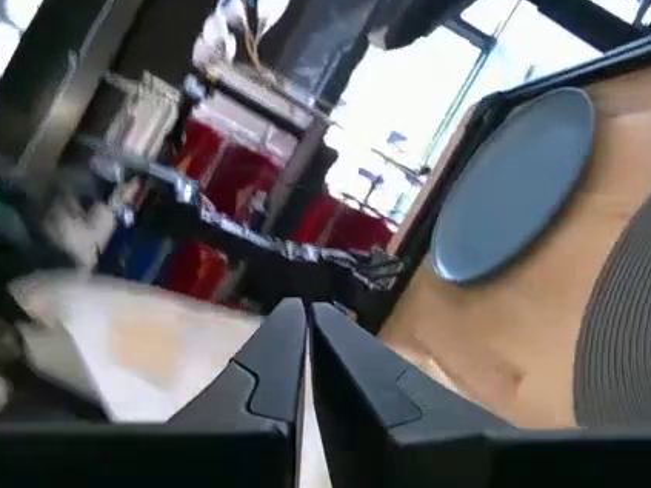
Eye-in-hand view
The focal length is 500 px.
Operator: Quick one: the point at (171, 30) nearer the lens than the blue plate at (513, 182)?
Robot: no
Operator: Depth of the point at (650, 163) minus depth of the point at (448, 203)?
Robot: -29 cm
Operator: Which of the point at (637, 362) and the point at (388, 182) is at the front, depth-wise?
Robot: the point at (637, 362)
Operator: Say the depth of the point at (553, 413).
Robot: 40 cm
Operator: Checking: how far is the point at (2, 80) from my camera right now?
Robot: 258 cm
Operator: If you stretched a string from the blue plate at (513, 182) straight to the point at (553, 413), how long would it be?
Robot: 32 cm
